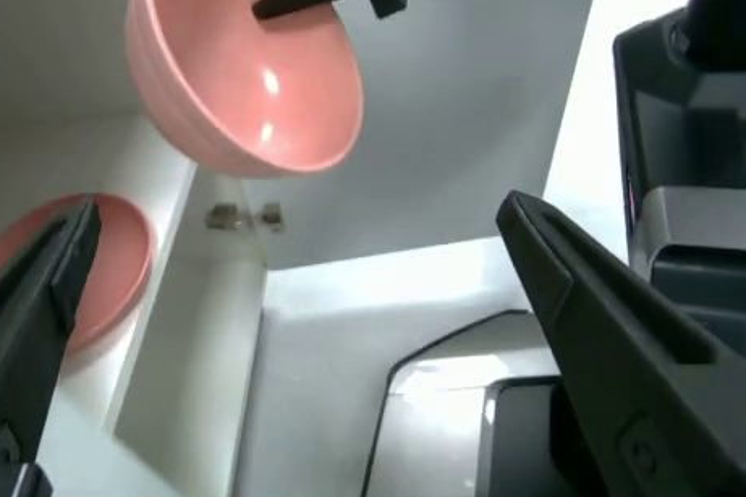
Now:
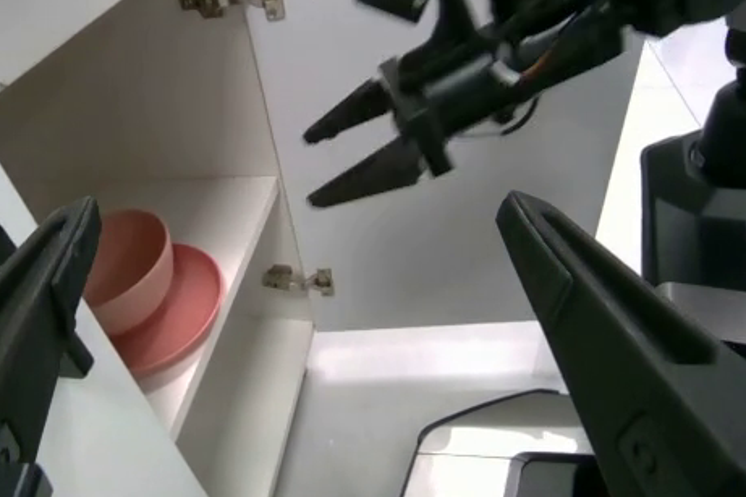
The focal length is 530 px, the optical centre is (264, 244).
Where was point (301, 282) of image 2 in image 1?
[248, 220]
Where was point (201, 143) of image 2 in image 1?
[114, 71]
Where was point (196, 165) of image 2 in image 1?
[112, 99]
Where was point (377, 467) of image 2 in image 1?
[348, 405]
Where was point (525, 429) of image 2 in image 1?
[498, 353]
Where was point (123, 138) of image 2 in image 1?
[21, 73]
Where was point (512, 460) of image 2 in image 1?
[487, 389]
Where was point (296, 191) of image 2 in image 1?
hidden
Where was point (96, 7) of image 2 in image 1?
out of view
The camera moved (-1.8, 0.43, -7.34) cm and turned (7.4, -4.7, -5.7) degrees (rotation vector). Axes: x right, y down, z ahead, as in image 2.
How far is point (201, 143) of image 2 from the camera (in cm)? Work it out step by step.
In image 1: (114, 71)
Lens distortion: small
With the camera's turn undone = (114, 71) rotated by (-7.4, 4.7, 5.7) degrees = (178, 135)
Parallax in x = 178 − 201 = -23 px
Pixels from centre = 178 − 264 = -86 px
Depth = (focal length × move right − pixels from centre × move ahead) / parallax = (530 × (-1.8) − (-86) × (-7.34)) / (-23) = (-954 − 631.24) / (-23) = -1585.24 / (-23) = 68.9 cm
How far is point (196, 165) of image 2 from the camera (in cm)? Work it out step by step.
In image 1: (112, 99)
Lens distortion: small
With the camera's turn undone = (112, 99) rotated by (-7.4, 4.7, 5.7) degrees = (173, 161)
Parallax in x = 173 − 196 = -23 px
Pixels from centre = 173 − 264 = -91 px
Depth = (focal length × move right − pixels from centre × move ahead) / parallax = (530 × (-1.8) − (-91) × (-7.34)) / (-23) = (-954 − 667.94) / (-23) = -1621.94 / (-23) = 70.5 cm
